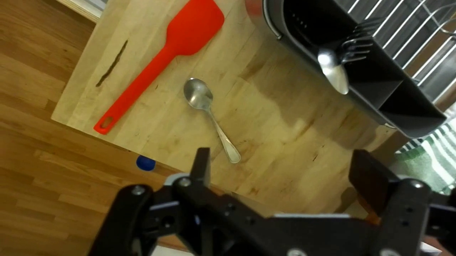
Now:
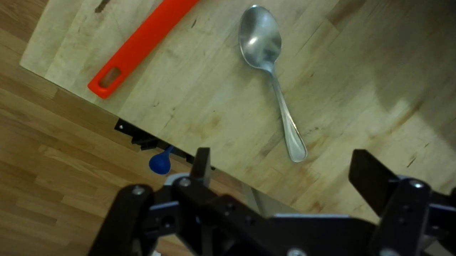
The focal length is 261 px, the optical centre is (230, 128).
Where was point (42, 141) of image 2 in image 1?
[37, 147]
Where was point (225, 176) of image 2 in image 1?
hidden
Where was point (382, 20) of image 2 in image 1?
[275, 74]
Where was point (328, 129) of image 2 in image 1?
[252, 141]
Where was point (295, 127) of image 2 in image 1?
[229, 141]
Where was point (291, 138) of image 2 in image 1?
[228, 148]
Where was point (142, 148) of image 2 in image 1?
hidden
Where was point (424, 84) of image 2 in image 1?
[312, 108]
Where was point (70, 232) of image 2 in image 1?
[68, 226]
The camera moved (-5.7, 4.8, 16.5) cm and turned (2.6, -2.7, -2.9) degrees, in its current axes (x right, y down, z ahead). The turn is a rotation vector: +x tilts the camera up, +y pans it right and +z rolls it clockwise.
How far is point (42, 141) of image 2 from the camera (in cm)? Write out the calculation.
Same point in image 1: (37, 147)
Lens distortion: small
Without the rotation = (37, 147) rotated by (-2.6, 2.7, 2.9) degrees = (54, 149)
Parallax in x = 54 - 42 = 12 px
Pixels from centre = 54 - 230 = -176 px
Depth = (focal length · move right - pixels from centre · move ahead) / parallax = (261 · (-5.7) - (-176) · 16.5) / 12 = (-1487.7 - (-2904)) / 12 = 1416.3 / 12 = 118.0 cm
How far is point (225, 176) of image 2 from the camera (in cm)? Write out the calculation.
Same point in image 1: hidden, so can't triangulate
Depth ≈ 144.7 cm
